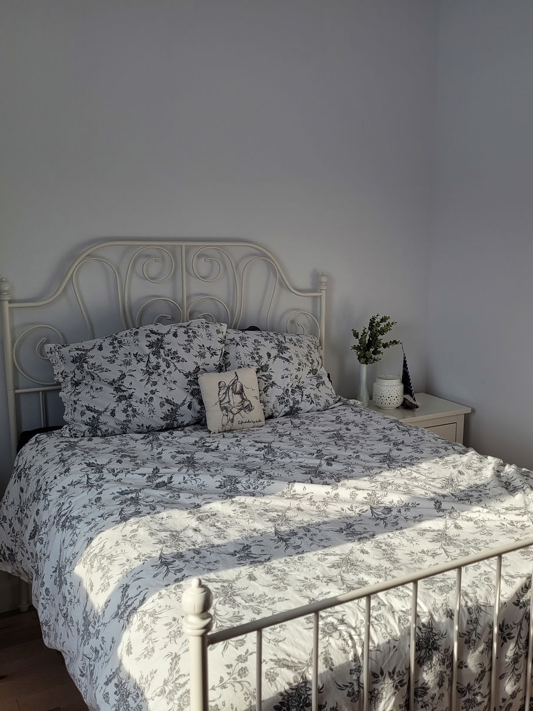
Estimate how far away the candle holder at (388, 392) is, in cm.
348.7
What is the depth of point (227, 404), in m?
2.724
